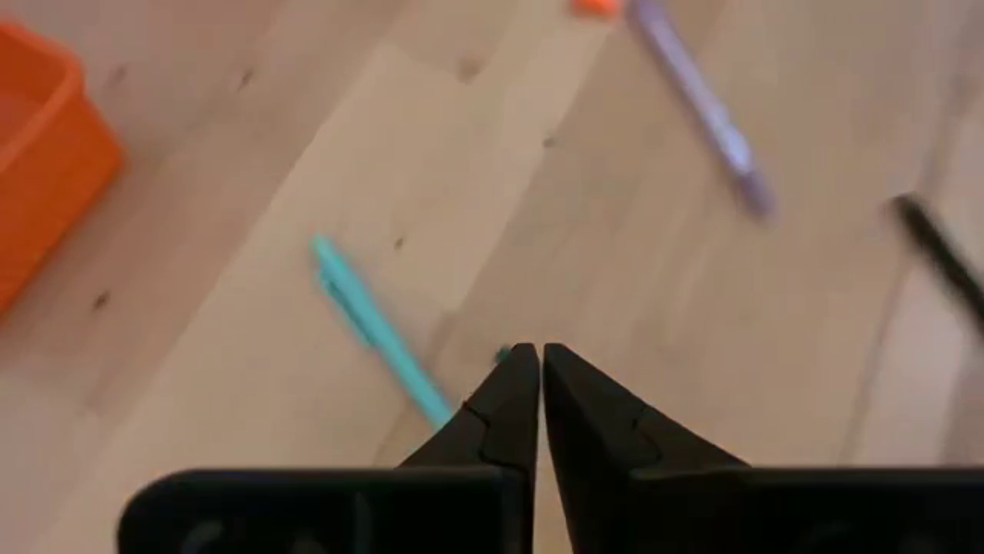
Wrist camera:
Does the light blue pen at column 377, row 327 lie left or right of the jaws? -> Left
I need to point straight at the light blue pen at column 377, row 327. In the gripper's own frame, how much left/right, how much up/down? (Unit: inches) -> Left 2.3 in; down 1.2 in
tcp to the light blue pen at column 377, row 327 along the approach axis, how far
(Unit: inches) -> Approx. 3.5 in
